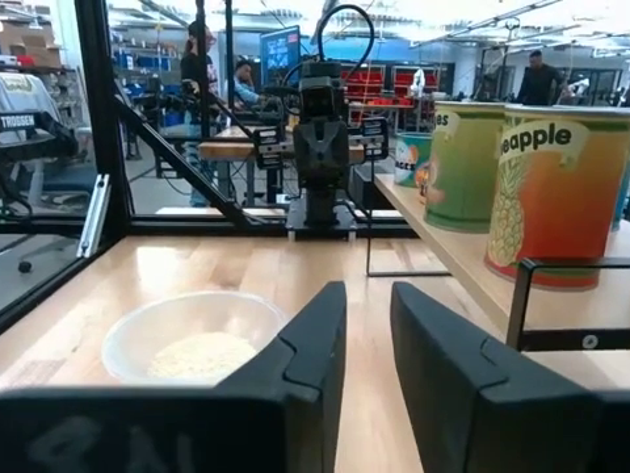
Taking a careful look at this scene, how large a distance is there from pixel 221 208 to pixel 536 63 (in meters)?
4.221

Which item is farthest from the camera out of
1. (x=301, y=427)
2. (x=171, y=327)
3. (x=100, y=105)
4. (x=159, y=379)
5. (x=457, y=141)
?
(x=100, y=105)

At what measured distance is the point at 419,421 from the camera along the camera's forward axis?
87 mm

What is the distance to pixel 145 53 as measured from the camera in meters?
3.881

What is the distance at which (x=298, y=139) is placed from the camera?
0.583 meters

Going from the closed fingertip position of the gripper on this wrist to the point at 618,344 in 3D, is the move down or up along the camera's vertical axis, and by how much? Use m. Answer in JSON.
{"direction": "down", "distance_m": 0.035}

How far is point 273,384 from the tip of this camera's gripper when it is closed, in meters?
0.054

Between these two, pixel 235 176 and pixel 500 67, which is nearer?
pixel 235 176

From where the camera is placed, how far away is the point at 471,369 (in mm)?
64

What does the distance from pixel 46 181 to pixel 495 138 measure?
2.540 meters

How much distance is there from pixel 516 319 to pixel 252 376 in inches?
6.89

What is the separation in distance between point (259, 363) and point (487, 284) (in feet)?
0.686

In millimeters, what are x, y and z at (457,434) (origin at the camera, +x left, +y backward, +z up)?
(-24, -69, -33)

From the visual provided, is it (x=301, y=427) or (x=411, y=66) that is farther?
(x=411, y=66)

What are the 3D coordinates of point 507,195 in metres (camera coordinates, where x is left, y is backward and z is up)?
(-0.113, -0.244, 0.024)

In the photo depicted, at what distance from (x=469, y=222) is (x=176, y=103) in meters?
2.018

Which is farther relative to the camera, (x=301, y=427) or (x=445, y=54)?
(x=445, y=54)

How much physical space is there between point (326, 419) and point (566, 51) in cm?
503.5

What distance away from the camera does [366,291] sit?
56.4 cm

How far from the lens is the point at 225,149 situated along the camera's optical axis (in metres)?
1.849

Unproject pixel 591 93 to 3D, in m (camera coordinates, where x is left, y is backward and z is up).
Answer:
(-2.679, -3.980, 1.380)

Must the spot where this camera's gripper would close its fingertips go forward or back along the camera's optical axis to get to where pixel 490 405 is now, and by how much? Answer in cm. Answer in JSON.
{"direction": "back", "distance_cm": 5.1}

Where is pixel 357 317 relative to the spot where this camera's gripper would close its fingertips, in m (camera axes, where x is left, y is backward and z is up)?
(-0.036, -0.391, -0.077)

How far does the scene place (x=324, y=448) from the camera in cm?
7.3

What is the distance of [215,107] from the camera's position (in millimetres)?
2150

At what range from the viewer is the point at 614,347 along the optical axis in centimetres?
20.0

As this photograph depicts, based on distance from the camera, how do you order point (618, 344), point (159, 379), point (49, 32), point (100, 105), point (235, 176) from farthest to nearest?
point (49, 32) → point (235, 176) → point (100, 105) → point (159, 379) → point (618, 344)
